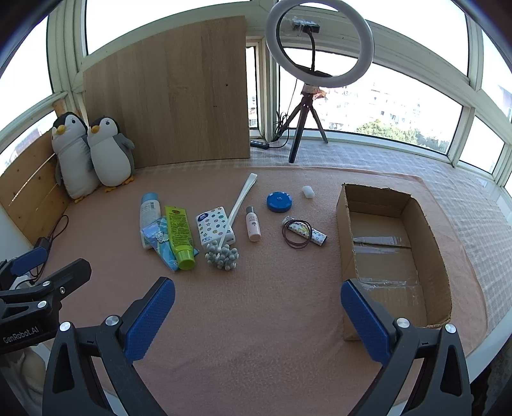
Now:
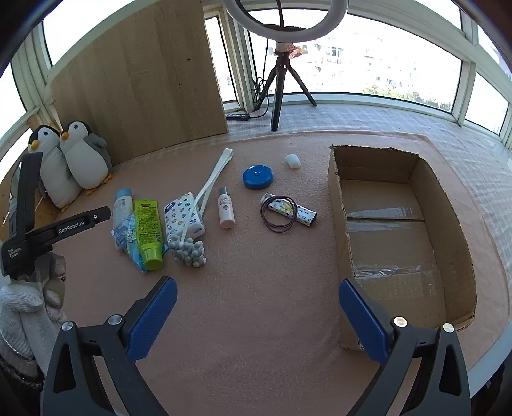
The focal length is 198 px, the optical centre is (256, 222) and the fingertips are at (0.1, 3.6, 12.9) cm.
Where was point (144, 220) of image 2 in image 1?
[176, 224]
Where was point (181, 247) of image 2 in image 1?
[220, 251]
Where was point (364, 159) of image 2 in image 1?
[366, 196]
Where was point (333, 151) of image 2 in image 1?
[344, 188]
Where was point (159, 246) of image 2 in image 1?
[191, 249]
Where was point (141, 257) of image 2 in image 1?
[174, 257]
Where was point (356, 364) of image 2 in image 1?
[356, 353]
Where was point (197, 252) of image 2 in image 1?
[234, 257]
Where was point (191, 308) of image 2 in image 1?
[221, 305]
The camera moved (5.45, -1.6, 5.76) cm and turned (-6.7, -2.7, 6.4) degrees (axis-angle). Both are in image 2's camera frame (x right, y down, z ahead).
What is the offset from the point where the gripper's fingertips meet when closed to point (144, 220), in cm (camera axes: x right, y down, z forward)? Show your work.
In image 1: (176, 224)
Lens distortion: too large to triangulate
Depth ~ 28.8 cm
Right of the camera ~ -18.5 cm
Down from the camera ~ -0.4 cm
From the fingertips = (right, down, depth) - fingertips = (-18.5, -0.4, 28.8) - (0.1, 3.6, 12.9) = (-18.6, -4.0, 15.9) cm
Between the fingers? no
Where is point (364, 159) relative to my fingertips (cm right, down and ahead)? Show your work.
In image 1: (366, 196)
Lens distortion: too large to triangulate
Depth ~ 26.2 cm
Right of the camera ~ 16.5 cm
Down from the camera ~ -9.6 cm
From the fingertips = (right, down, depth) - fingertips = (16.5, -9.6, 26.2) - (0.1, 3.6, 12.9) = (16.4, -13.2, 13.3) cm
Between the fingers? no
